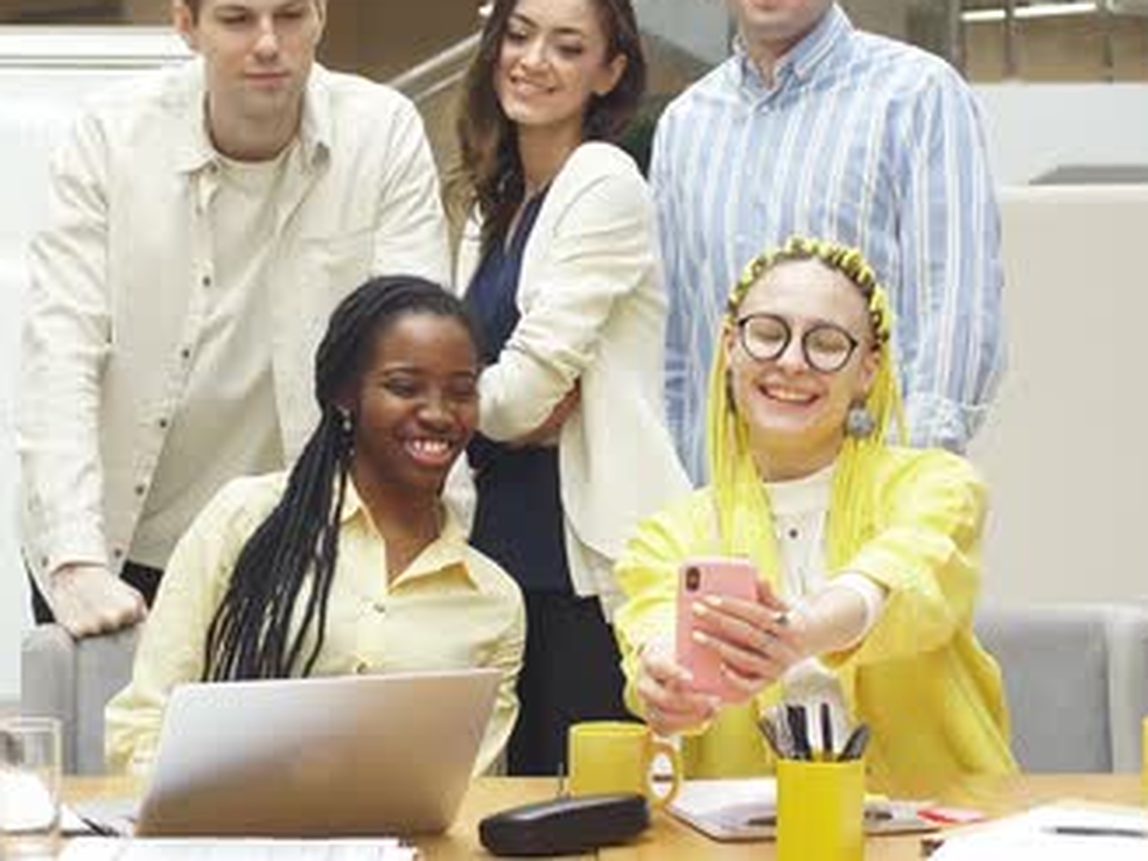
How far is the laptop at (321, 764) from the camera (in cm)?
242.6
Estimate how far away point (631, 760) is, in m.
2.564
